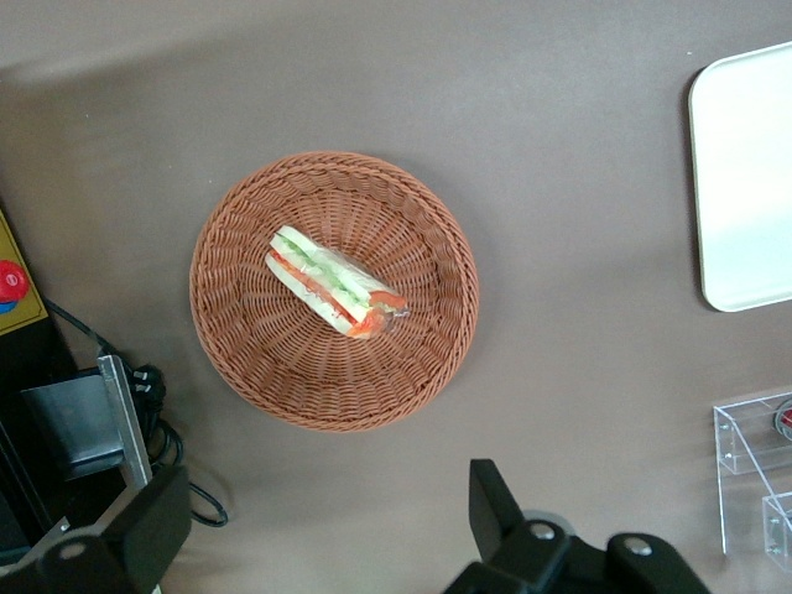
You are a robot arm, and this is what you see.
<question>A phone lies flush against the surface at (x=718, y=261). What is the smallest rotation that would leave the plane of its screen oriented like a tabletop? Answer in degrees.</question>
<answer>Around 1°</answer>
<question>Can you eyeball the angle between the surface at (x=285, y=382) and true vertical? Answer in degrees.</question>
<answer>Around 34°</answer>
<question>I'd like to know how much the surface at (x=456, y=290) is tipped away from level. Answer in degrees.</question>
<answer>Around 63°</answer>
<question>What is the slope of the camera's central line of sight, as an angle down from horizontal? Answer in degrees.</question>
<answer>Around 76°</answer>
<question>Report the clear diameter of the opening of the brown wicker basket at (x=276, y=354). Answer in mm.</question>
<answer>Around 274 millimetres</answer>
